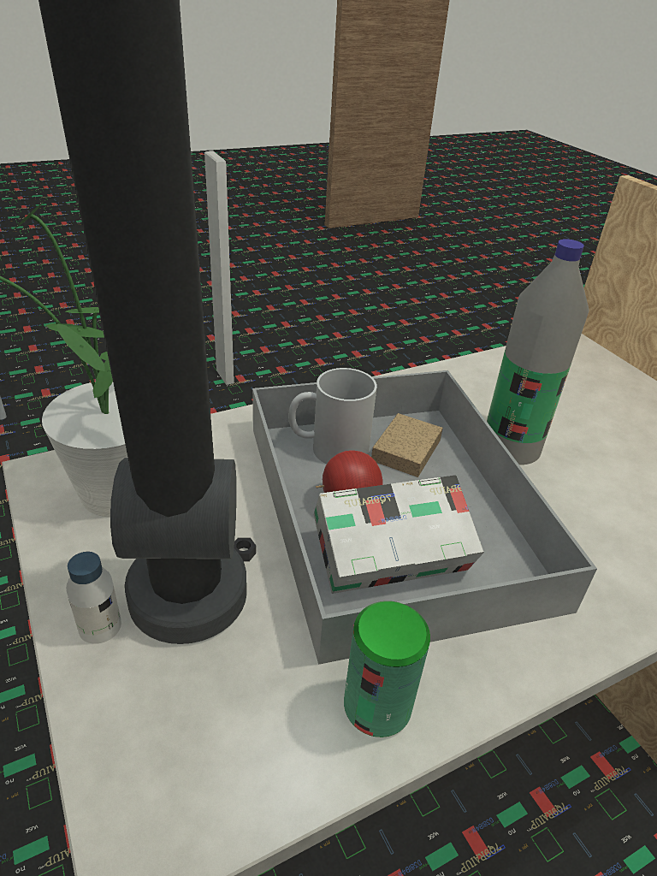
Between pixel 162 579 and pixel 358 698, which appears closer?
pixel 358 698

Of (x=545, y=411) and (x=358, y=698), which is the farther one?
(x=545, y=411)

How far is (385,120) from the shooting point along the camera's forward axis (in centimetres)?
353.5

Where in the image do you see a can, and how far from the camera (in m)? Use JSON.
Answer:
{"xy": [385, 667], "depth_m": 0.530}

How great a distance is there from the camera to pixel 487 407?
3.426ft

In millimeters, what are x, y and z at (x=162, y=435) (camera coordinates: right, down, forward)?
(-134, -2, 522)

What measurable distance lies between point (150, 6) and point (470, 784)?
1.394 m

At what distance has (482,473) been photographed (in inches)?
35.61

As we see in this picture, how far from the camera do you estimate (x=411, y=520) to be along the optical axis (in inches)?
28.64

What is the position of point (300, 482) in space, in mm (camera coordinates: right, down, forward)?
(-37, 60, 869)

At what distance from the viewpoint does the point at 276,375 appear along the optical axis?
2.479m

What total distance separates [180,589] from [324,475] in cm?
23.6

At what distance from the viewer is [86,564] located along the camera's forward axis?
61.7cm

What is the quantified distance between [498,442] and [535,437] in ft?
0.280

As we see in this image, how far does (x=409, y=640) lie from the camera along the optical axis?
1.782 feet

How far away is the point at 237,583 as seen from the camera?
0.689 meters

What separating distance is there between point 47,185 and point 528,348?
4.108m

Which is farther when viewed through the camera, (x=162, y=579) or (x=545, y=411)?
(x=545, y=411)

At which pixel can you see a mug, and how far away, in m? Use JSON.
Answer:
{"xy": [339, 415], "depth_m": 0.847}
